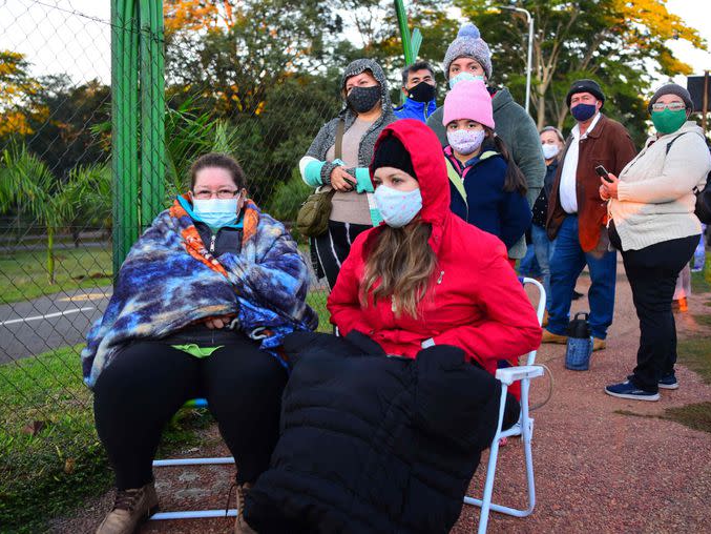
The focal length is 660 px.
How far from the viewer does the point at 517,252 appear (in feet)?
12.3

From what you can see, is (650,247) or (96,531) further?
(650,247)

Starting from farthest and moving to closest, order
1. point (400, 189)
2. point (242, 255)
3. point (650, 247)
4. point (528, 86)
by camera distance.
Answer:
point (528, 86), point (650, 247), point (242, 255), point (400, 189)

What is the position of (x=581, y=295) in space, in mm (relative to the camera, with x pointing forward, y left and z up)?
(9103, -3086, -395)

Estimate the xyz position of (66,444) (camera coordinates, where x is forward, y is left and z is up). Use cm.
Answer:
(342, 149, -91)

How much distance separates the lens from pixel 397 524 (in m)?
2.00

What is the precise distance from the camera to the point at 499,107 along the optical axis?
4.01m

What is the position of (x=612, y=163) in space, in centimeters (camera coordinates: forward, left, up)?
(514, -199, 80)

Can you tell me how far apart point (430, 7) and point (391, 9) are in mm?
5262

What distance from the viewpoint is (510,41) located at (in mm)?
27583

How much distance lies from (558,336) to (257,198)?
3.06 metres

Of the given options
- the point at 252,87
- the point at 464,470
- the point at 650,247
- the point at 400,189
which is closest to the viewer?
the point at 464,470

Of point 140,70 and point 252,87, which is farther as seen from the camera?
point 252,87

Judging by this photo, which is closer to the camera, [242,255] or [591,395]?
[242,255]

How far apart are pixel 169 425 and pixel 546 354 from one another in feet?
10.9

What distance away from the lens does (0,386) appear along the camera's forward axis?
17.2ft

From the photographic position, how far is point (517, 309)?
2.47 metres

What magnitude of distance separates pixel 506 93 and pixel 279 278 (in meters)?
2.05

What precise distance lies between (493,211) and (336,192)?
89 centimetres

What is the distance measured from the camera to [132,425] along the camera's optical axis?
8.45ft

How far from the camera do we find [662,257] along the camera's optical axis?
4175 millimetres

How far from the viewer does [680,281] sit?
292 inches

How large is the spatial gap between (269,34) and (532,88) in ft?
45.0
